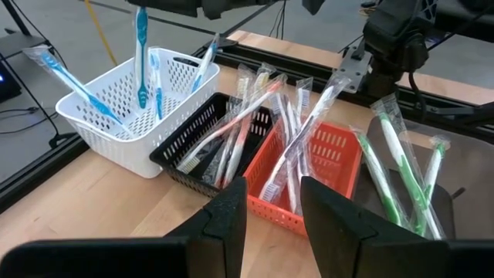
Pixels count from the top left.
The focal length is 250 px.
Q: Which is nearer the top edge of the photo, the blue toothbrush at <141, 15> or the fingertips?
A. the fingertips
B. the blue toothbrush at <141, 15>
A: B. the blue toothbrush at <141, 15>
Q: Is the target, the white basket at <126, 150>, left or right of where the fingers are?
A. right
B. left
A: B. left
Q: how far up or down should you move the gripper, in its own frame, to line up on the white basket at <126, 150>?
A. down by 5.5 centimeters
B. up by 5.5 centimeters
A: A. down by 5.5 centimeters
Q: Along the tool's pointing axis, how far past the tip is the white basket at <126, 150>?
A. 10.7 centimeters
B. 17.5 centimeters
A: B. 17.5 centimeters
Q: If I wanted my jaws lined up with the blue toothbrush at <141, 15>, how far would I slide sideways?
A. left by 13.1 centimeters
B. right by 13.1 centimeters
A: A. left by 13.1 centimeters
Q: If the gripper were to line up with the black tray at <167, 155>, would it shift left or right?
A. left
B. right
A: A. left
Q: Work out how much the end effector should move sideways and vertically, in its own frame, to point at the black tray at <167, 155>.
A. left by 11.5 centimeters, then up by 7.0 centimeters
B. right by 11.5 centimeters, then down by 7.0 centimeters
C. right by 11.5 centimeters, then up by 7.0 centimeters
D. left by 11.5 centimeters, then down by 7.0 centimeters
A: D. left by 11.5 centimeters, then down by 7.0 centimeters
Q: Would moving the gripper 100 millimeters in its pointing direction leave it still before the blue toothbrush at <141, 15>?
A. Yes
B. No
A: A. Yes
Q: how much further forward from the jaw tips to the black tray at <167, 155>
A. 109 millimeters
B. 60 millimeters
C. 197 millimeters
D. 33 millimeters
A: C. 197 millimeters
